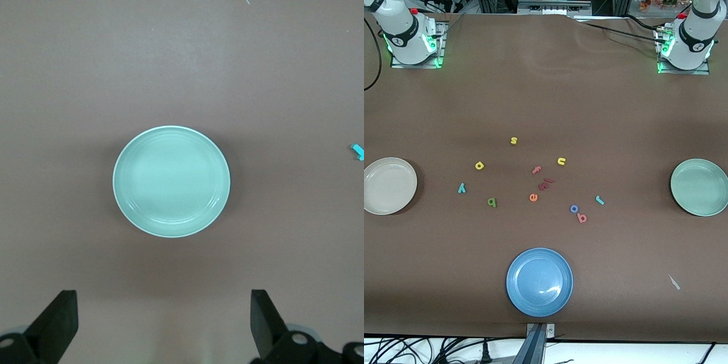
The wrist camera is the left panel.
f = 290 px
Along the line the hand is pointing, how far ahead of the fingertips does the green plate seen at (172, 180) lie?
Answer:
In the gripper's forward direction, the gap from the tips to the green plate seen at (172, 180) measures 35.3cm.
Find how much the green plate seen at (172, 180) is above or below the end effector axis, per the wrist camera.
Answer:
Measured in the wrist cam image, the green plate seen at (172, 180)'s vertical distance from the end effector's aim line is 3.9cm up.
